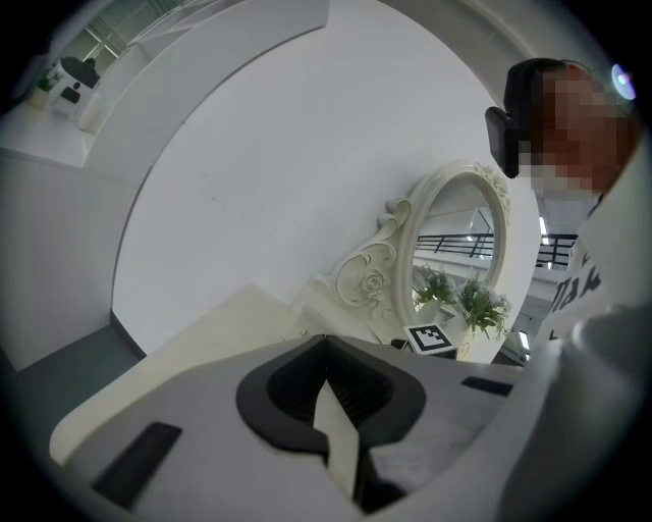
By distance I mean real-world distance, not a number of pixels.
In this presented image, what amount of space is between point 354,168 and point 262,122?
0.30m

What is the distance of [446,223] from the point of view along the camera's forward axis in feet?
1.36

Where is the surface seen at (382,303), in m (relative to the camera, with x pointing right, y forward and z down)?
(0.152, 0.386, 0.114)

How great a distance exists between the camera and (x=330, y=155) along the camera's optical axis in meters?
0.37

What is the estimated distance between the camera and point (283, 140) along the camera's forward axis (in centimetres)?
35.3

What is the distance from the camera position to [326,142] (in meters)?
0.36

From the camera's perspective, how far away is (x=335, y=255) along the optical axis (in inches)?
15.65

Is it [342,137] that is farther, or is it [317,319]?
[342,137]

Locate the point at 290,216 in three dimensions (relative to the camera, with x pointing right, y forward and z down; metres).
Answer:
(-0.087, 0.379, -0.112)

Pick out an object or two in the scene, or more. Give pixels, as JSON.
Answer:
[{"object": "ornate oval mirror", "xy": [457, 255]}]

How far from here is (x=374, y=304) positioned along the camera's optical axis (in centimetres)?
38.4

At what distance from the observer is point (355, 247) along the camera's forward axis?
39.6 centimetres

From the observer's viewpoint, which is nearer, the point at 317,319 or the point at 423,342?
the point at 423,342

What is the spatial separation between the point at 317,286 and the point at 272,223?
0.643 feet

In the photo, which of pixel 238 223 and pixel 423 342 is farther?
pixel 238 223

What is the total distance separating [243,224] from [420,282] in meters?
0.59

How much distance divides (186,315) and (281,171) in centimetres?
51.1

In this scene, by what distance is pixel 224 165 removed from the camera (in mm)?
348
